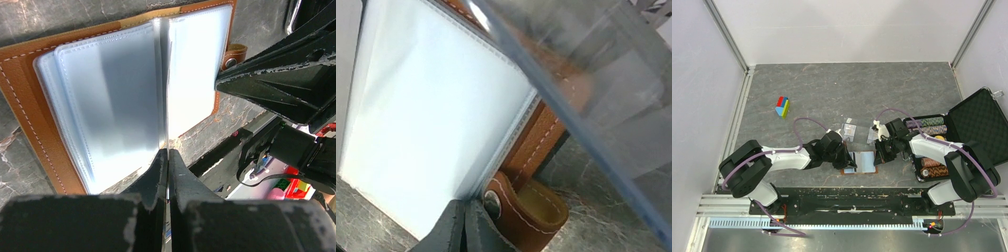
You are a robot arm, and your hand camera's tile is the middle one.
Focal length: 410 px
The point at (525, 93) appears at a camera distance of 11.7 centimeters.
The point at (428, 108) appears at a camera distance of 13.4 centimeters.
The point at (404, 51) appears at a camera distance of 12.9 centimeters.
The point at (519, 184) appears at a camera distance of 13.0 centimeters.
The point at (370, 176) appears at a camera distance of 16.1 centimeters.
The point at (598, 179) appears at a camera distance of 12.6 centimeters.
